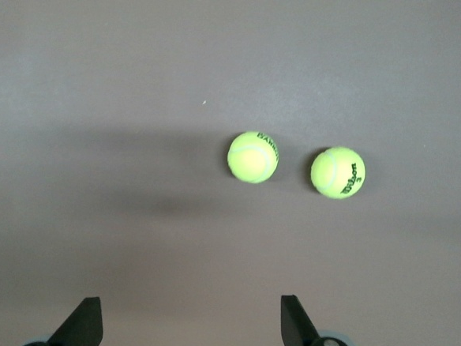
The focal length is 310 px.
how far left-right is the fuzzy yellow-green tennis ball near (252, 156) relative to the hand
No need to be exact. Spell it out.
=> right: six centimetres
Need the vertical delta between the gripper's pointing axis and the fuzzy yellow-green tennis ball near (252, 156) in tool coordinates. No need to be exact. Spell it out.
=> up: eight centimetres
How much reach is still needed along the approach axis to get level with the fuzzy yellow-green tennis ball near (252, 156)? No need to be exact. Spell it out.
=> twenty-three centimetres
